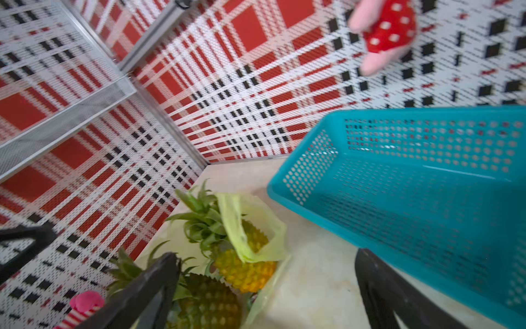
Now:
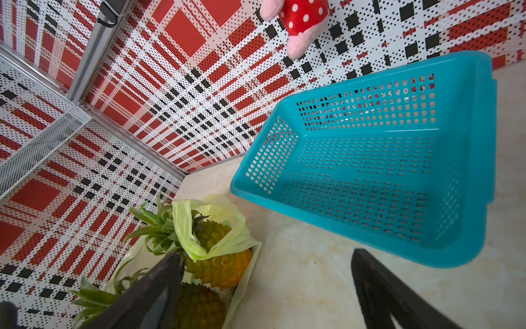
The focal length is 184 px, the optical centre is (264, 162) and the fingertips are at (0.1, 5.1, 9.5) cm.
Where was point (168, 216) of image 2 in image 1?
[211, 206]
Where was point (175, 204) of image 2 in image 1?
[222, 196]
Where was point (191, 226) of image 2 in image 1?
[240, 223]
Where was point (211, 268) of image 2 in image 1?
[240, 269]
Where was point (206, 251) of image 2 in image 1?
[254, 253]
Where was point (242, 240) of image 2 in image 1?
[281, 249]
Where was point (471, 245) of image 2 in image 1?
out of view
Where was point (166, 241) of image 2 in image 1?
[206, 231]
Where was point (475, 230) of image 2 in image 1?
out of view
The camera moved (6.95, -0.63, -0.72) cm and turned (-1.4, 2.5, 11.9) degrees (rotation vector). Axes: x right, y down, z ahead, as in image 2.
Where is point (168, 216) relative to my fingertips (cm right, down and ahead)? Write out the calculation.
Same point in image 1: (211, 206)
Lens distortion: small
Corrected for the turn = (211, 206) rotated by (1.4, -2.5, -11.9) degrees = (212, 213)
Disparity in x = 212 − 168 = 44 px
Pixels from centre = 212 − 264 = -52 px
Depth = (focal length × move right − pixels from centre × move ahead) ÷ disparity = (184 × 6.95 − (-52) × (-0.72)) ÷ 44 = (1278.8 − 37.44) ÷ 44 = 1241.36 ÷ 44 = 28.2 cm
Right of the camera ≈ -14.7 cm
Down from the camera ≈ 7.7 cm
From the fingertips = (right, down, depth) − fingertips = (-14.7, 7.7, 28.2) − (0.1, 5.1, 9.5) = (-14.8, 2.6, 18.7) cm
If I closed now, would that point be between the fingertips? no
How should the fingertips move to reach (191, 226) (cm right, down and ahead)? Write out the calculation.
Same point in image 1: (240, 223)
Lens distortion: small
Corrected for the turn = (240, 223) rotated by (1.4, -2.5, -11.9) degrees = (245, 223)
Disparity in x = 245 − 191 = 54 px
Pixels from centre = 245 − 264 = -19 px
Depth = (focal length × move right − pixels from centre × move ahead) ÷ disparity = (184 × 6.95 − (-19) × (-0.72)) ÷ 54 = (1278.8 − 13.68) ÷ 54 = 1265.12 ÷ 54 = 23.4 cm
Right of the camera ≈ -9.4 cm
Down from the camera ≈ 7.7 cm
From the fingertips = (right, down, depth) − fingertips = (-9.4, 7.7, 23.4) − (0.1, 5.1, 9.5) = (-9.5, 2.6, 13.9) cm
If I closed now, would that point be between the fingertips? no
